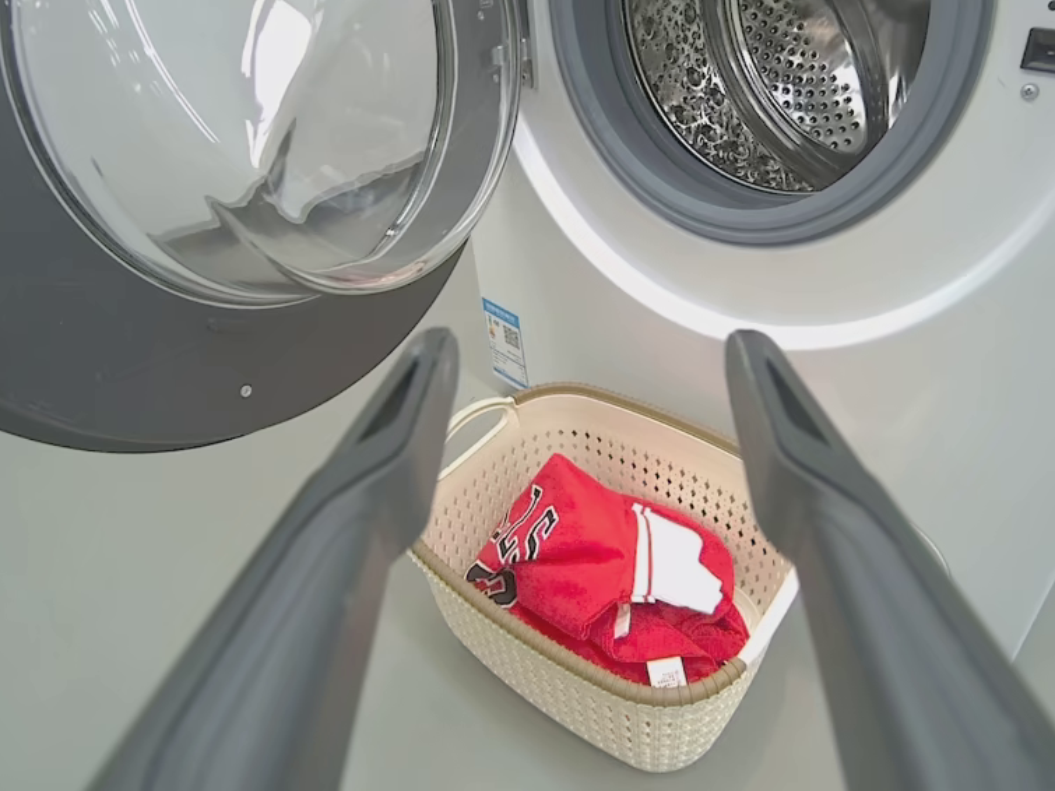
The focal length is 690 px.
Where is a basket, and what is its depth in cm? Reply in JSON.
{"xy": [654, 457], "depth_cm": 57.7}
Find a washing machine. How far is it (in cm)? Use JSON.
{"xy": [816, 55], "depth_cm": 62.7}
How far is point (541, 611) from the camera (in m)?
0.481
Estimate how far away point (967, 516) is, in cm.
44.3
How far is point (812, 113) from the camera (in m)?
0.627
